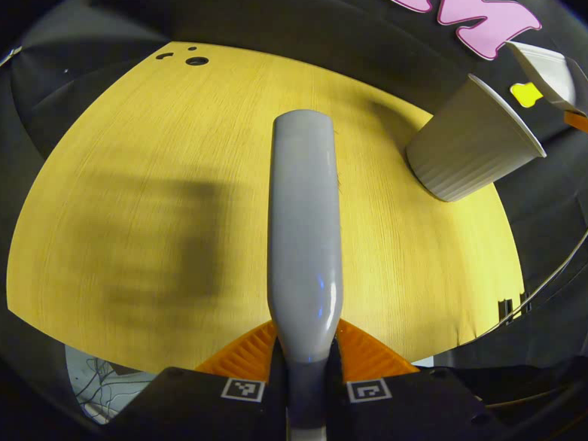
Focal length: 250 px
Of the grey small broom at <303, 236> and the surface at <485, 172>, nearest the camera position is the grey small broom at <303, 236>.
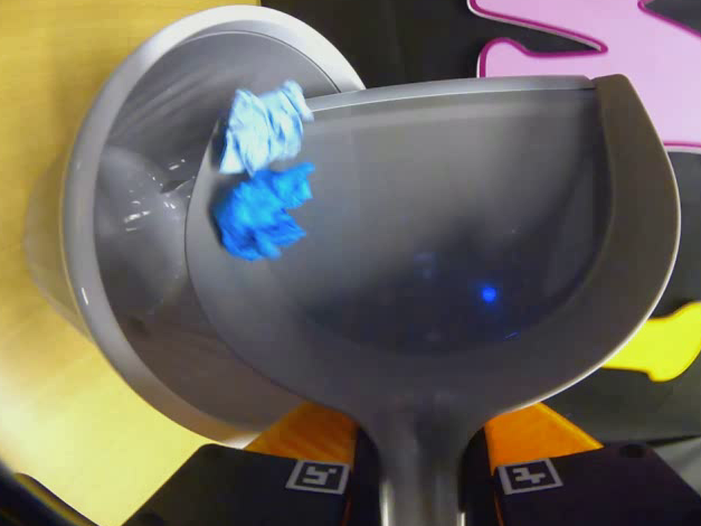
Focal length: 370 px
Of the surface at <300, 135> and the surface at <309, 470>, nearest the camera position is the surface at <309, 470>.
